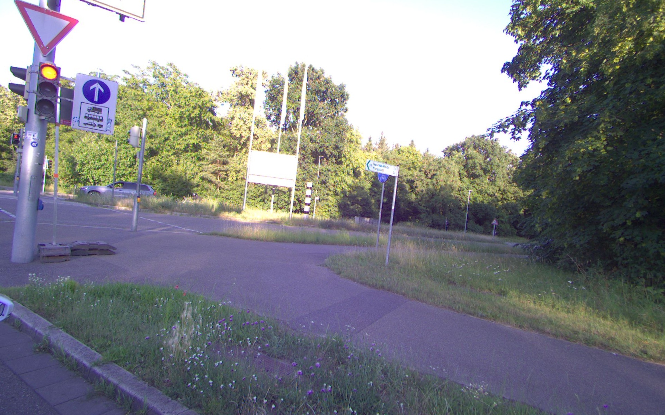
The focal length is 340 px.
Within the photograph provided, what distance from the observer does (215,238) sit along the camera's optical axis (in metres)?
11.9

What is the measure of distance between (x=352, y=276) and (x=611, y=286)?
5932 mm

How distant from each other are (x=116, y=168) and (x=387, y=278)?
40562mm

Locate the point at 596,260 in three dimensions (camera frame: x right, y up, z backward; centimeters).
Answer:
(773, -123, -1006)

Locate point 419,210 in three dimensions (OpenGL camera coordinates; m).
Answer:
(15.90, 1.06, -63.27)

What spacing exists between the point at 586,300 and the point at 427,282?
3225 mm

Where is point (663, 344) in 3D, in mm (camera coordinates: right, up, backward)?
(4582, -1717, -4754)

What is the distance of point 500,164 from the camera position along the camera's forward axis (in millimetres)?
70361

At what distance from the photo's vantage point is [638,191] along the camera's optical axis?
25.3 feet

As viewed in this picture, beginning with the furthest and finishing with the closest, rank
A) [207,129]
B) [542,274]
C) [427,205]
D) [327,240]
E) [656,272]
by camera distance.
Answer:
1. [427,205]
2. [207,129]
3. [327,240]
4. [542,274]
5. [656,272]

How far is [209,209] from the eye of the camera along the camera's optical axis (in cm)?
2132

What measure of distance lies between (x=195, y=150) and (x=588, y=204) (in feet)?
158

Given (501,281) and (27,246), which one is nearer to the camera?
(27,246)

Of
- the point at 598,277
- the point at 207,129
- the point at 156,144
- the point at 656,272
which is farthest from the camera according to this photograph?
the point at 207,129

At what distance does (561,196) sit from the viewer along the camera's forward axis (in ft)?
32.6

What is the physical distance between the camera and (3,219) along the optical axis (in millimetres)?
10155

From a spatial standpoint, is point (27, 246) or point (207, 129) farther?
point (207, 129)

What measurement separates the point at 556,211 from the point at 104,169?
1676 inches

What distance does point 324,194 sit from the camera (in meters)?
49.6

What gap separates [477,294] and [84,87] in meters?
7.94

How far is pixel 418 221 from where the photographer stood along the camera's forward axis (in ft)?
207

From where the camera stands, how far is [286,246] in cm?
1177

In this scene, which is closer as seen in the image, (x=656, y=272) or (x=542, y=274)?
(x=656, y=272)
